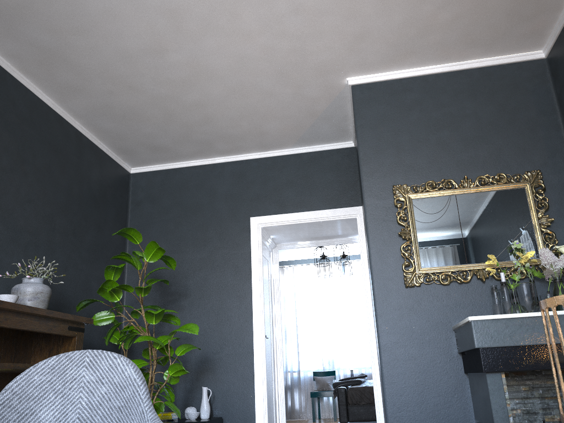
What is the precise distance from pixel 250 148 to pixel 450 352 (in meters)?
2.87

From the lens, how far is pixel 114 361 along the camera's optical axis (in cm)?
164

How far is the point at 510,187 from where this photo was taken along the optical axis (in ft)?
11.5

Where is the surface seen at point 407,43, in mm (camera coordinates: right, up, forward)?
(929, 1300, 3607)

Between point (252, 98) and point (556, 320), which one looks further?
point (252, 98)

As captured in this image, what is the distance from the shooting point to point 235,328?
15.5ft

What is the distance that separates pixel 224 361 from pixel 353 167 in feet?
7.57

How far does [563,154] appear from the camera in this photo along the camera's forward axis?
3527 millimetres

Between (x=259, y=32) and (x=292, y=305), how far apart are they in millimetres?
6587

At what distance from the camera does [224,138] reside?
4.88 meters

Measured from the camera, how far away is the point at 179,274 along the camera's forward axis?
499 cm

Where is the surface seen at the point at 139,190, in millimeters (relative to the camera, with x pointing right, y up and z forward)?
(-1572, 319, 5371)

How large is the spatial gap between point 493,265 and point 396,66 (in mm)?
1704

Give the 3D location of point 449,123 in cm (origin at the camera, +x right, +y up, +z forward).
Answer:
(129, 73, 375)

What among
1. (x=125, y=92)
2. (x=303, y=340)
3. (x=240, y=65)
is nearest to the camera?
(x=240, y=65)

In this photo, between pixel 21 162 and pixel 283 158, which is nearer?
pixel 21 162

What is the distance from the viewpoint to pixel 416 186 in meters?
3.62

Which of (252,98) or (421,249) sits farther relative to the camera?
(252,98)

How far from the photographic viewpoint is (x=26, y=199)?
3.69 meters

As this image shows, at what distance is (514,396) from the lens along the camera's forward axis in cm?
308

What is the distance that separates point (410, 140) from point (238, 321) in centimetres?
235

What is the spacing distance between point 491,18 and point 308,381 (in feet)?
23.0

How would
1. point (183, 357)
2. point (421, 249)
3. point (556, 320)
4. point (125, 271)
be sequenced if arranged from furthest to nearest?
point (125, 271) → point (183, 357) → point (421, 249) → point (556, 320)
